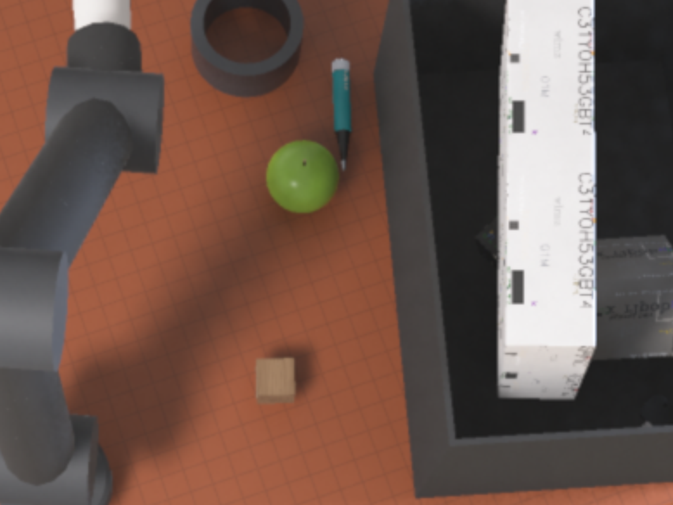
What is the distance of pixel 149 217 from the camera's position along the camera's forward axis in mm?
1476

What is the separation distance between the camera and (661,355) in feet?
4.63

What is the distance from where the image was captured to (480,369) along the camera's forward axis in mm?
1451

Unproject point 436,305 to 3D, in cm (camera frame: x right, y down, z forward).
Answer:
(7.2, 3.8, 123.9)

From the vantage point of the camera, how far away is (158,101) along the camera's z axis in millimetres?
1193

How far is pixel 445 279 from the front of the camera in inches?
58.01

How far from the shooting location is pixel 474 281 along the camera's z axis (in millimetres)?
1475

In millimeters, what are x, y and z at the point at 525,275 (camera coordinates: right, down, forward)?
(123, 15, 1136)

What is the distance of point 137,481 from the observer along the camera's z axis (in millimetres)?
1405

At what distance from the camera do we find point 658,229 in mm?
1500
